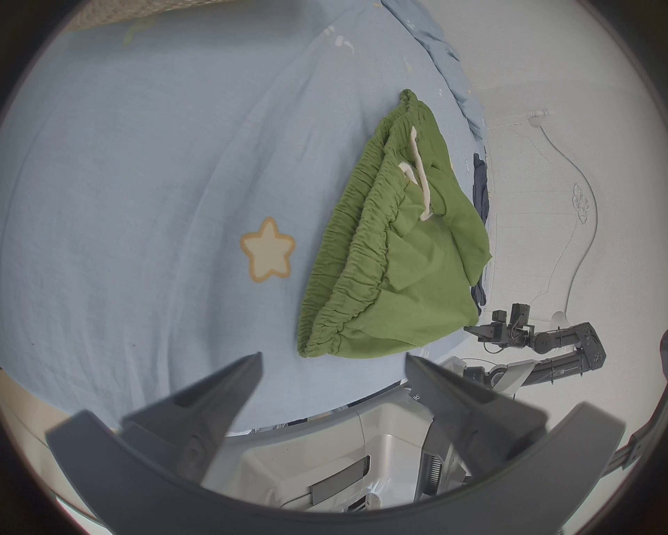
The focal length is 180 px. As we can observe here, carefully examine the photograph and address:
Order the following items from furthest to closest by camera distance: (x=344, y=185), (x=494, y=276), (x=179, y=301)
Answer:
(x=494, y=276) → (x=344, y=185) → (x=179, y=301)

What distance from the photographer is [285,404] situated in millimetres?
117

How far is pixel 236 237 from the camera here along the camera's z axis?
0.306ft

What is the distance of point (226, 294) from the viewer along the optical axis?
0.092m

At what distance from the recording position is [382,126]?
138 mm

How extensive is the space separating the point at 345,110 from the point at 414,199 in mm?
105

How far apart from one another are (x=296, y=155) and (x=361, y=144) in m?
0.076

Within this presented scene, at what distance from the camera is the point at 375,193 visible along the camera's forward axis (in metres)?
0.118

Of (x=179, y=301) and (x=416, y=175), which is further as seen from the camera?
(x=416, y=175)

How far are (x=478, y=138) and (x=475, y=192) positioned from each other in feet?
1.455

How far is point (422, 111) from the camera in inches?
7.68

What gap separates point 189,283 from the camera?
0.257ft

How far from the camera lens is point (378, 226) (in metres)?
0.116

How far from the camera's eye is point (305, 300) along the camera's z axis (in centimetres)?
11.9

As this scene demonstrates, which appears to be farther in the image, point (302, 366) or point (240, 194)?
point (302, 366)

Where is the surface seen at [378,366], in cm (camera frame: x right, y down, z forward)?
(5.1, 11.3, 18.9)

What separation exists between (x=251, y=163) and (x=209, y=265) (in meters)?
0.064

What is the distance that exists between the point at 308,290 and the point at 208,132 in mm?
115

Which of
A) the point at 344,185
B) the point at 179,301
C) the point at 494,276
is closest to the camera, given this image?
the point at 179,301

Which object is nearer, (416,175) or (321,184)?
(321,184)

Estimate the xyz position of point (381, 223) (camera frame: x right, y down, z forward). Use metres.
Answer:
(0.032, -0.030, 0.117)

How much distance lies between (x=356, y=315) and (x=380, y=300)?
0.75 inches

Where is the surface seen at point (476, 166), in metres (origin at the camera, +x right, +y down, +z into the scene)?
(0.554, -0.396, 0.532)
